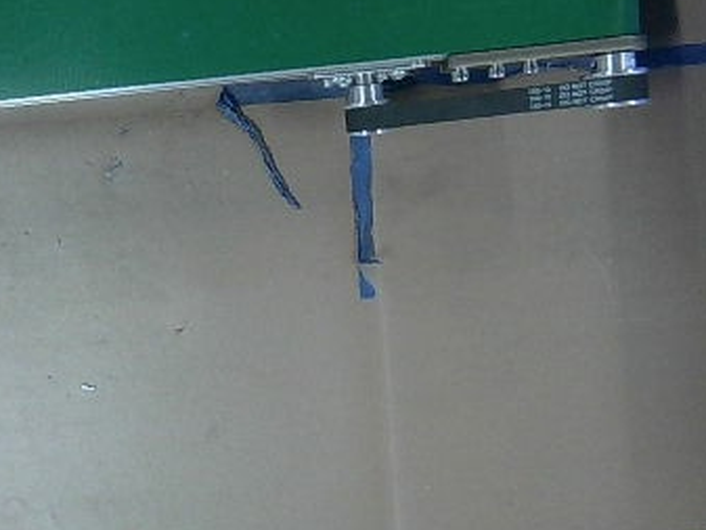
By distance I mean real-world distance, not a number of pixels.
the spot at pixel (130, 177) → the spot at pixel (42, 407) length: 120 mm
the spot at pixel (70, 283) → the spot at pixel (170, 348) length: 57 mm
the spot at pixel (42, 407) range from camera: 468 mm
